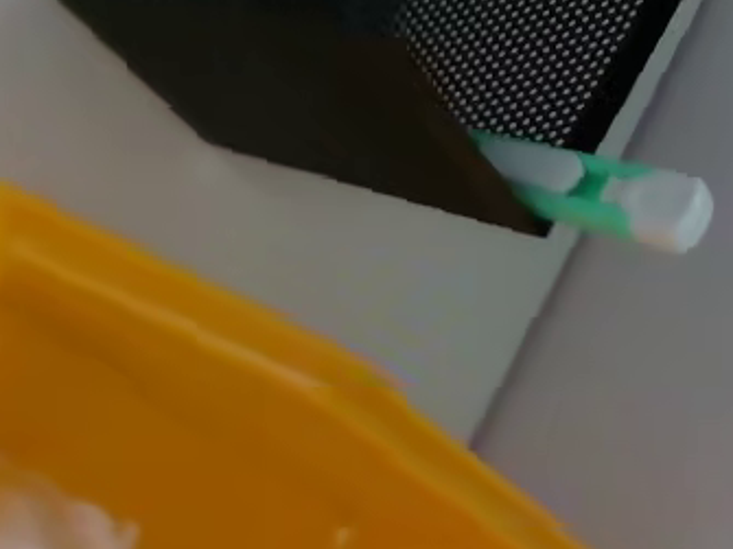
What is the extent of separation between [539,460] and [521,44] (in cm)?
18.9

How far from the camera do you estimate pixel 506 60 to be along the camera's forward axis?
310 millimetres

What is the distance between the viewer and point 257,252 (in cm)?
37.4

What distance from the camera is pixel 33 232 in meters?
0.242

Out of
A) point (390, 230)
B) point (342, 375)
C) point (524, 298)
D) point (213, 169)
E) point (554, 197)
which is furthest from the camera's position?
point (524, 298)

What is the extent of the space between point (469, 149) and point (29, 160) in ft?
0.373

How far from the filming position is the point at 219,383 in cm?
27.0

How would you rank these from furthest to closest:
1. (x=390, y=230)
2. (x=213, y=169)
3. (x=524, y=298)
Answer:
(x=524, y=298), (x=390, y=230), (x=213, y=169)

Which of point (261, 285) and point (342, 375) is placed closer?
point (342, 375)

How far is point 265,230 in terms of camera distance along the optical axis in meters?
0.374

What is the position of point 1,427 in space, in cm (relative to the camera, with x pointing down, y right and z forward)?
(3.6, -8.5, 32.1)

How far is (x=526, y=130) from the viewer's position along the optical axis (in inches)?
11.71

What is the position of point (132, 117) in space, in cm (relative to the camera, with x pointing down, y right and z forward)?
(-3.8, -5.6, 33.3)

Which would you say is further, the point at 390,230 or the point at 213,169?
the point at 390,230

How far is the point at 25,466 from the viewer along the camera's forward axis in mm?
329

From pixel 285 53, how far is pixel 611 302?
0.773 feet

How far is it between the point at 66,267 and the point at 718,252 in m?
0.274

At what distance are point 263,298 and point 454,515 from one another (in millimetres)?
119

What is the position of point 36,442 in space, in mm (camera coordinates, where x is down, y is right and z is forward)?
(41, -80, 330)

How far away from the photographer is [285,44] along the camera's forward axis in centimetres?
25.9

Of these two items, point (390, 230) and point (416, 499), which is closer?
point (416, 499)

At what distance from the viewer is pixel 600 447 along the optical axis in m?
0.443

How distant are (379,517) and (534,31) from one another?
156mm
